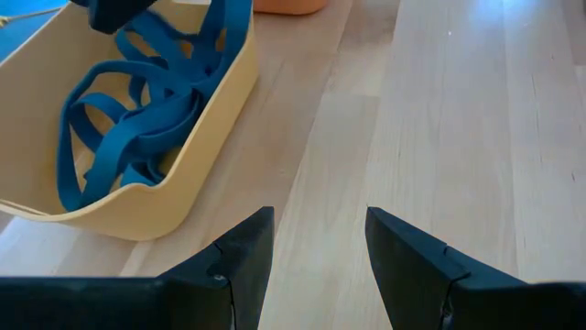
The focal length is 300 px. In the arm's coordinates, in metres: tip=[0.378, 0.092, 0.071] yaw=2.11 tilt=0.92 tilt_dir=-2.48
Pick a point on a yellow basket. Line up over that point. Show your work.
Yellow basket: at (141, 211)
Spot straight below the gripper: (333, 271)
Gap right in the picture ≈ -0.099 m
Gap up in the picture ≈ 0.022 m
Picture right, in the arm's axes = (cos(yaw), sin(yaw)) = (cos(2.11), sin(2.11)) = (-0.513, 0.858)
Picture up, in the arm's axes = (-sin(yaw), cos(yaw)) = (-0.858, -0.513)
Move = gap right × picture right + gap up × picture up = -0.099 × (-0.513, 0.858) + 0.022 × (-0.858, -0.513) = (0.032, -0.096) m
New position = tip + move = (0.378, 0.092) + (0.032, -0.096) = (0.410, -0.004) m
Distance to move = √(0.032² + (-0.096)²) = 0.101 m
Lined up already (within 0.02 m)? 0.101 ≥ 0.02, so no
